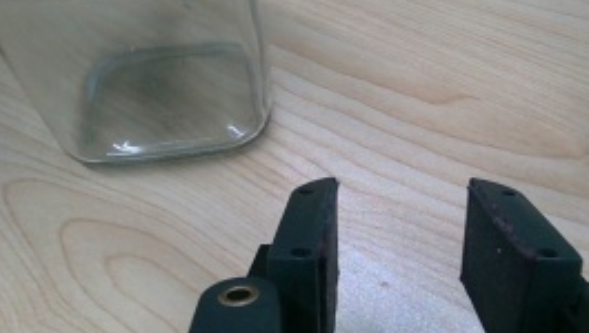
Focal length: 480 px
<question>What distance is point (234, 43) from the camera at?</question>
<answer>14.2 cm.</answer>
<question>Does the camera see point (518, 147) at a greater distance than point (272, 307)?</question>
<answer>Yes.</answer>
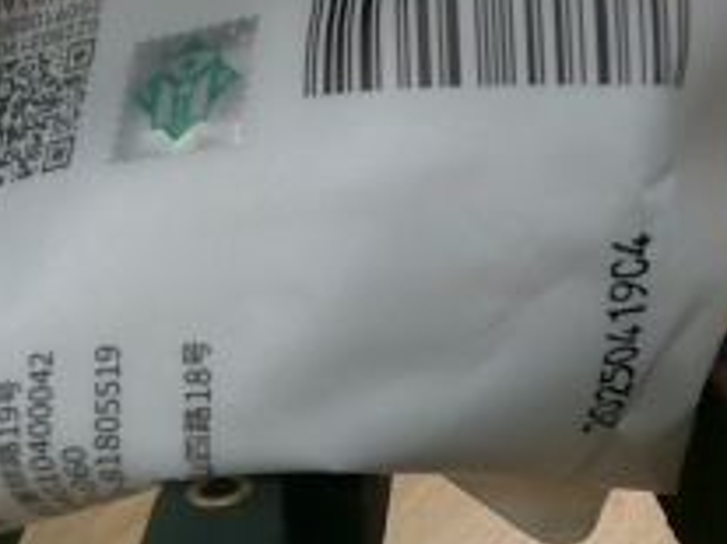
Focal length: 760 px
<question>What distance is point (321, 75) from the camera at?</question>
<answer>6.4 cm.</answer>
<question>Does the camera see point (359, 468) at a greater distance than point (409, 542)?</question>
<answer>No.</answer>
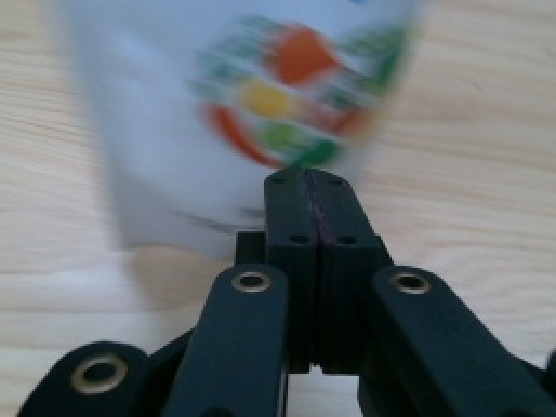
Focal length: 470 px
<question>What distance is point (96, 279) from the camera at?</question>
<answer>14.4 cm.</answer>
<question>Does the camera see point (308, 316) at a greater distance than point (20, 18)?</question>
<answer>No.</answer>
